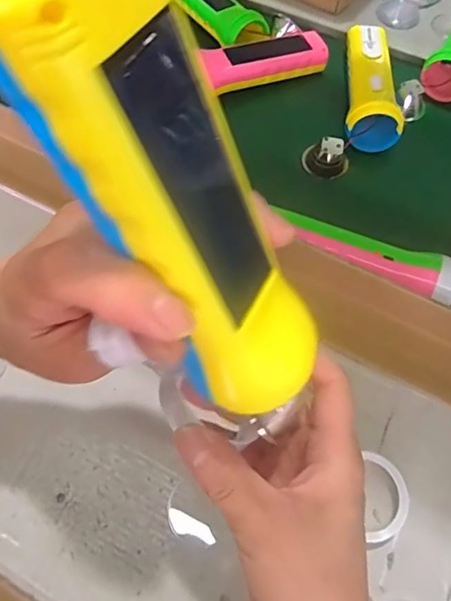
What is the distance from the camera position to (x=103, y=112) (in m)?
0.100

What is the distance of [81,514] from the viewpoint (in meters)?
0.346

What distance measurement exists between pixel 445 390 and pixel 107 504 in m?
0.250

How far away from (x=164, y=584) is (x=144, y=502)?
0.158 feet

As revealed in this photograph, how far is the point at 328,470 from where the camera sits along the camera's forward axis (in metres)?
0.225

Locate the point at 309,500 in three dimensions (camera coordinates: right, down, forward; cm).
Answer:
(3.6, 8.4, 22.3)

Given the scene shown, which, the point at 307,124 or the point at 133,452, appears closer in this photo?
the point at 133,452

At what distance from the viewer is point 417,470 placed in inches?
13.96

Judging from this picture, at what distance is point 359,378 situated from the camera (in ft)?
1.215

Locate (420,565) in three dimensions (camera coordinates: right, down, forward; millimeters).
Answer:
(124, 167, 337)

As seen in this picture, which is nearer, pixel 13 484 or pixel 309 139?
pixel 13 484

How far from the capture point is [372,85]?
0.463m

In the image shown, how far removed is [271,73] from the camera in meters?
0.489

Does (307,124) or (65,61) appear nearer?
(65,61)

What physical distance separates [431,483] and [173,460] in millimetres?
176

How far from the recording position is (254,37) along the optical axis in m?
0.509

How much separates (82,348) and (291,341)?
7.7cm

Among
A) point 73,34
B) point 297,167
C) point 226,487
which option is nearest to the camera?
point 73,34

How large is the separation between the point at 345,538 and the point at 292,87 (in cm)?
44.9

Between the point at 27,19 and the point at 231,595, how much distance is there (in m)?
0.338

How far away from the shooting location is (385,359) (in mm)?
381

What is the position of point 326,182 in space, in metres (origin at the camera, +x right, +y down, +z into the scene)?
(0.097, -0.114, 0.467)

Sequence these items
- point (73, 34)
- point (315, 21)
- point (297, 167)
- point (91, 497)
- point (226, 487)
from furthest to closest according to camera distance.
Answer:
point (315, 21)
point (297, 167)
point (91, 497)
point (226, 487)
point (73, 34)
